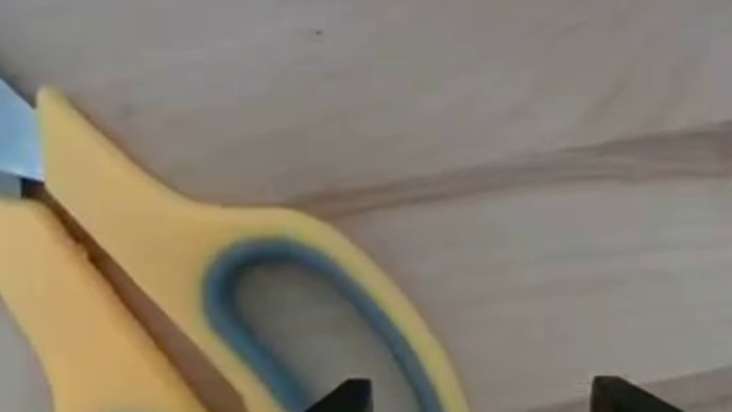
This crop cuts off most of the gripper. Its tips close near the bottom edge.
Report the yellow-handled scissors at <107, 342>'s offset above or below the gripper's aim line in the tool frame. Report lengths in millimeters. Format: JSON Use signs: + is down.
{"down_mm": -7}

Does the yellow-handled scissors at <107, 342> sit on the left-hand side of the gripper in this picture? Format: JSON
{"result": true}

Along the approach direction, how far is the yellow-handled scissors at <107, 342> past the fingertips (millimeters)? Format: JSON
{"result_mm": 5}

